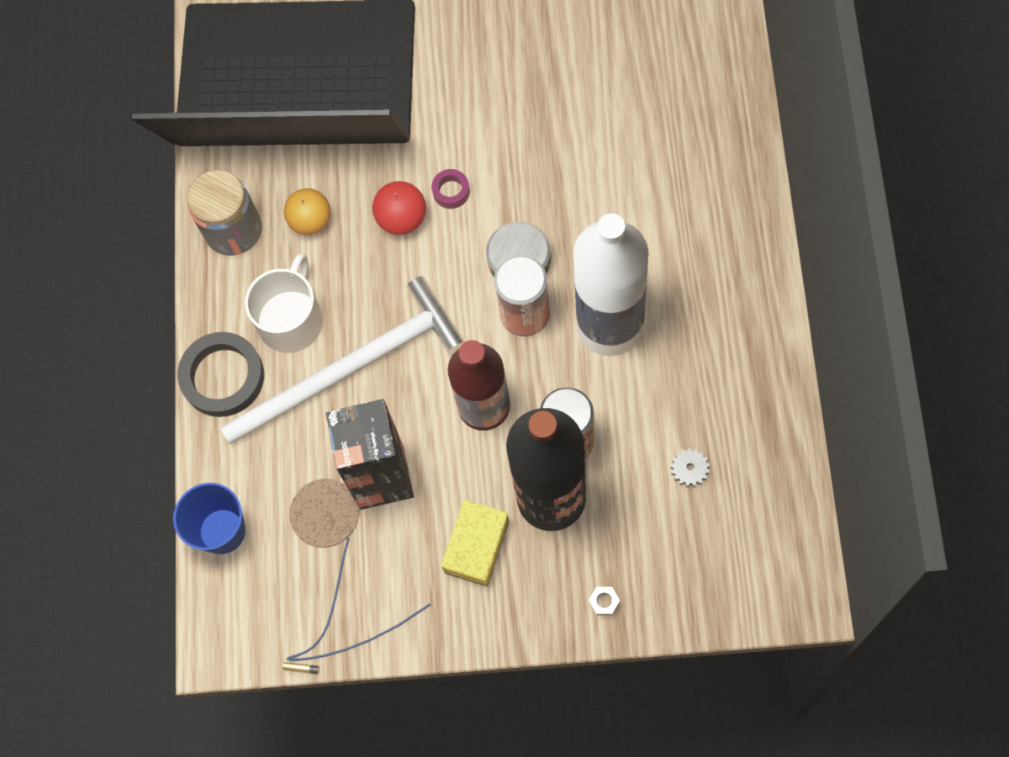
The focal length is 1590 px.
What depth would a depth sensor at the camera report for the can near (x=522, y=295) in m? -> Roughly 1.97 m.
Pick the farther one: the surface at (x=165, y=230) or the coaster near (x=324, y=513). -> The more distant is the surface at (x=165, y=230).
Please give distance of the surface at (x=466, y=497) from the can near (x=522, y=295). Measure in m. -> The distance is about 0.27 m.
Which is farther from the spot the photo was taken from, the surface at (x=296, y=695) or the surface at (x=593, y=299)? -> The surface at (x=296, y=695).
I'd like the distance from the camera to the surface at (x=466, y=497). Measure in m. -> The depth is 2.01 m.
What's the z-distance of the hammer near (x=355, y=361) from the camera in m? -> Somewhere near 2.06 m.
